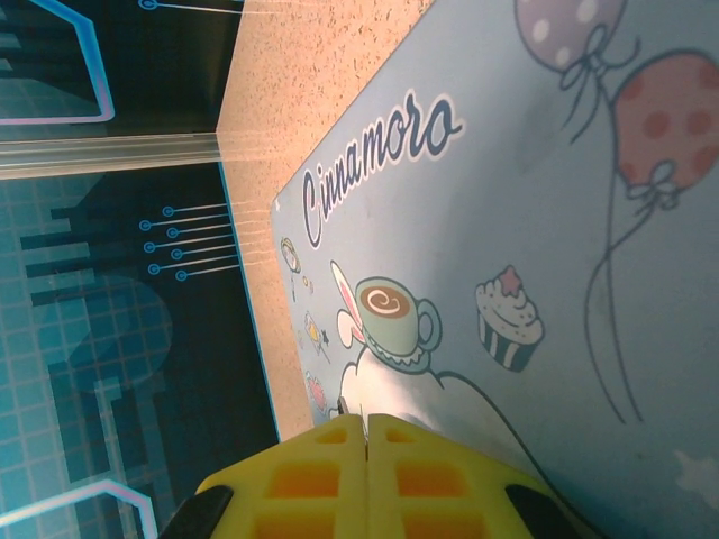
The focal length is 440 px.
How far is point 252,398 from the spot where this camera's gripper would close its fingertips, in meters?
0.701

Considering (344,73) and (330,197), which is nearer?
(330,197)

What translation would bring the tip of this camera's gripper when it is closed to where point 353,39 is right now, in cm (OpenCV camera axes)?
(-0.6, -16.9, 15.7)

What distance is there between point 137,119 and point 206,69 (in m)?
0.161

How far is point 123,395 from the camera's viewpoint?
671 millimetres

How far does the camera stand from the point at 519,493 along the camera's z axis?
6.0 cm

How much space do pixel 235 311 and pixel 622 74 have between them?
75.4cm

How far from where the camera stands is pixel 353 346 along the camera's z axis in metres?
0.117

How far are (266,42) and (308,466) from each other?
403 millimetres

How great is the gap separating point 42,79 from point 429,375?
63.0cm

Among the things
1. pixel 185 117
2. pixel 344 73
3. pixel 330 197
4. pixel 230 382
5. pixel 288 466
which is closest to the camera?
pixel 288 466

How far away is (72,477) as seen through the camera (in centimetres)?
63.2

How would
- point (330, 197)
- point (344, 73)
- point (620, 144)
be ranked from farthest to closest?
point (344, 73)
point (330, 197)
point (620, 144)

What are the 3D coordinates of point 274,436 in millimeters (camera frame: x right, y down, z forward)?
(-148, 278, 751)

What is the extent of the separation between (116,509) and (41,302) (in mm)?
327

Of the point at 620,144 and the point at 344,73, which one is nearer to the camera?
the point at 620,144

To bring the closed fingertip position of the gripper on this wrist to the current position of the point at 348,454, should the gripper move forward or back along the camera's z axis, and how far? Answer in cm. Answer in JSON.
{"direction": "back", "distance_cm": 2.0}

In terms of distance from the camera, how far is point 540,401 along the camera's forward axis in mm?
64

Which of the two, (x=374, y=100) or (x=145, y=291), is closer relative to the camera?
(x=374, y=100)

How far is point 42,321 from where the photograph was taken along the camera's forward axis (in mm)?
644

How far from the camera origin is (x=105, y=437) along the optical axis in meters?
0.655

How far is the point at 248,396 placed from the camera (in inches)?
29.26

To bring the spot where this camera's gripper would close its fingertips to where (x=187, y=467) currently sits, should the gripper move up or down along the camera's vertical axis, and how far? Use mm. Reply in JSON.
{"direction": "down", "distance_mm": 273}

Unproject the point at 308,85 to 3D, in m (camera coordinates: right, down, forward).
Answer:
(-0.039, -0.138, 0.321)

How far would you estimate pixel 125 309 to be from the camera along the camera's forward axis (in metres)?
0.689

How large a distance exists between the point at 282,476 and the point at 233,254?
73.1 cm

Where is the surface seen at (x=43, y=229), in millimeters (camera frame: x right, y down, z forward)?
(-482, -67, 659)
